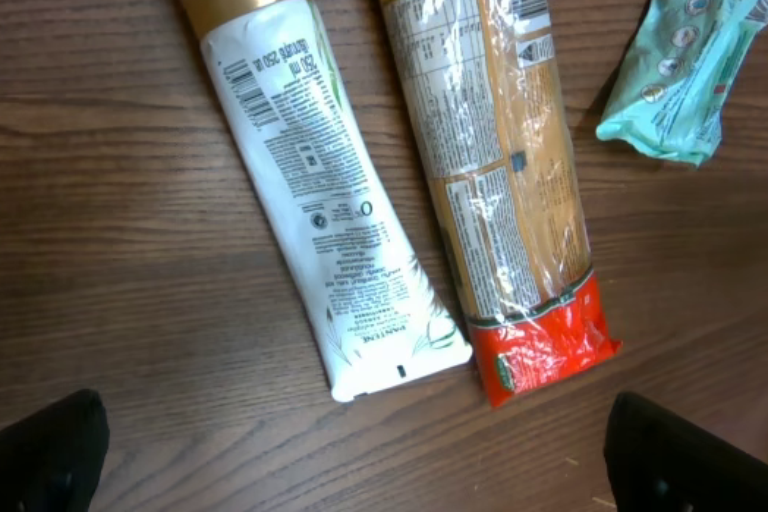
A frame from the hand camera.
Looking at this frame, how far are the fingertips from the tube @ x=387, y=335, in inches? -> Approximately 5.2 inches.
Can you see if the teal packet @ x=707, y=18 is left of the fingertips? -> No
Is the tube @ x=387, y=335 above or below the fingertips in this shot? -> Above.
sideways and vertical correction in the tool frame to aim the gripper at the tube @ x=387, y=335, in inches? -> 0.7 inches right / 2.5 inches down.
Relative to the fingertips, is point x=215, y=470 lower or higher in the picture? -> Lower.
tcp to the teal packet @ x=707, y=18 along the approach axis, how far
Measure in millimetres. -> About 219 millimetres.
